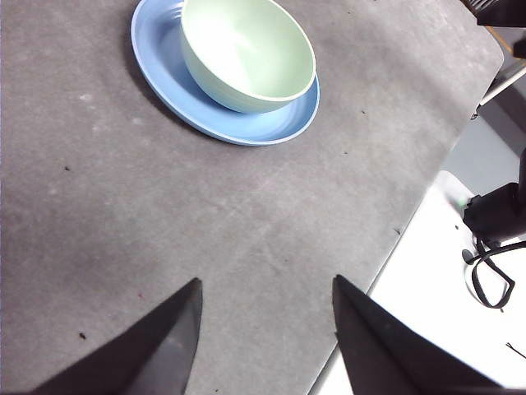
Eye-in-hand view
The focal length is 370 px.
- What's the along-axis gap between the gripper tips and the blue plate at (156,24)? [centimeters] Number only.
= 29.8
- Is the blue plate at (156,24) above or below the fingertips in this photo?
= Above
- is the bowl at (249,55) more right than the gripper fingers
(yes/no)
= No
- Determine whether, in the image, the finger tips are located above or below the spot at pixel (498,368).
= Above
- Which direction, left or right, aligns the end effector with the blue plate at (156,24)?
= left
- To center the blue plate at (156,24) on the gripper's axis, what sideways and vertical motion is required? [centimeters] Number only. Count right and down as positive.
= [-11.1, -10.2]
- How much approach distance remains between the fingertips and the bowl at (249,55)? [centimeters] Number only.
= 34.5
